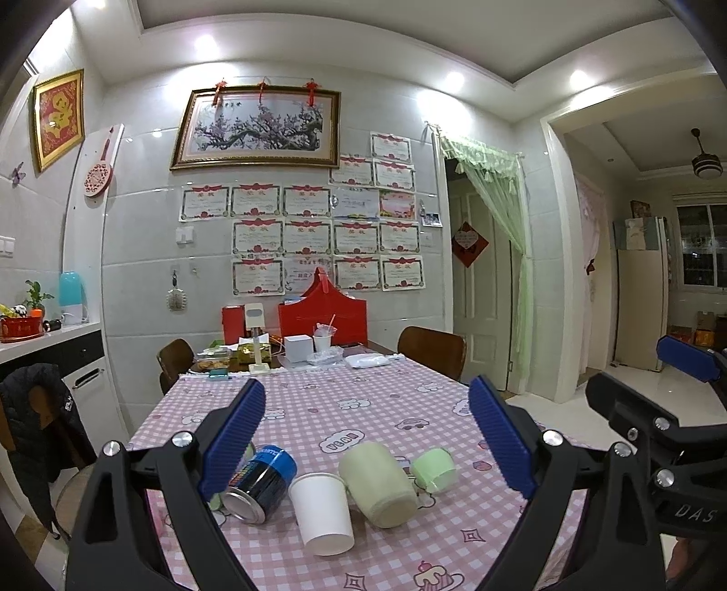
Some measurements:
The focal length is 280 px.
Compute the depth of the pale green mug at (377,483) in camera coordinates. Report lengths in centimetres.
In this image, the depth of the pale green mug at (377,483) is roughly 27 cm.

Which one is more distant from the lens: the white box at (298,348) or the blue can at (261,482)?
Looking at the white box at (298,348) and the blue can at (261,482), the one further back is the white box.

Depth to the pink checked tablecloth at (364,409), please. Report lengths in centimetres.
From the lens, the pink checked tablecloth at (364,409) is about 62 cm away.

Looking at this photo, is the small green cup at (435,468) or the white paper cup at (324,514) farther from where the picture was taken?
As for the small green cup at (435,468) and the white paper cup at (324,514), the farther away is the small green cup.

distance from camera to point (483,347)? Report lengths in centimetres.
Point (483,347) is at a depth of 241 cm.

